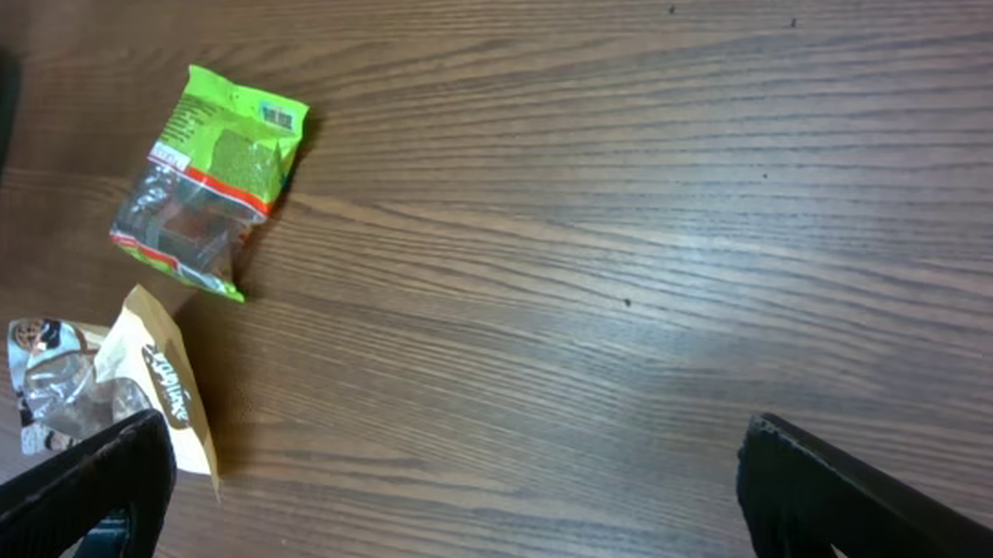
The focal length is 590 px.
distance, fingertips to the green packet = 39.7cm
